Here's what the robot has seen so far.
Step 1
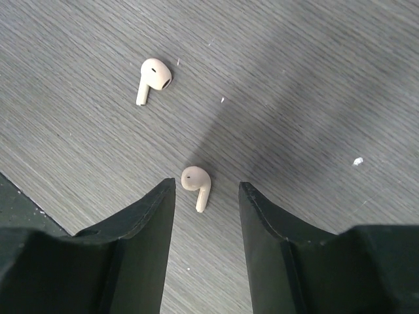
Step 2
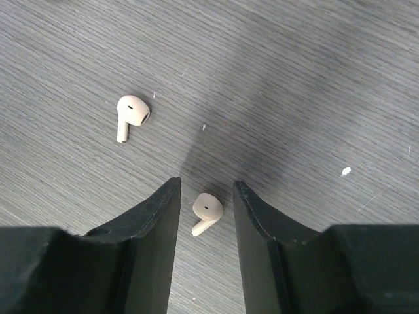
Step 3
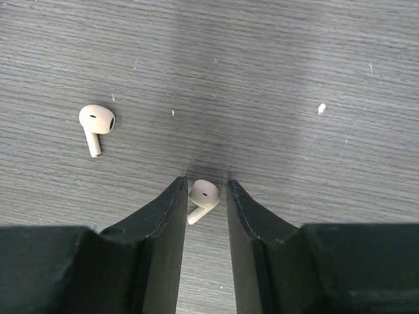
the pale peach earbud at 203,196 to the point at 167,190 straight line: 3.1 centimetres
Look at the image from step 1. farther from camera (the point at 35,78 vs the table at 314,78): the point at 35,78
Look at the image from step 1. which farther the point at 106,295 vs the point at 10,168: the point at 10,168
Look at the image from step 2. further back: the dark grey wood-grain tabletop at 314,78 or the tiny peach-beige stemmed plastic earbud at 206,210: the tiny peach-beige stemmed plastic earbud
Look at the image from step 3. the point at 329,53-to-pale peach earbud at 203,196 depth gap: 2.3 centimetres
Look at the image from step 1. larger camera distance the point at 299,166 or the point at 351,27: the point at 299,166
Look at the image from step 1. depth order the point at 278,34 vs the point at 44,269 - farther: the point at 278,34
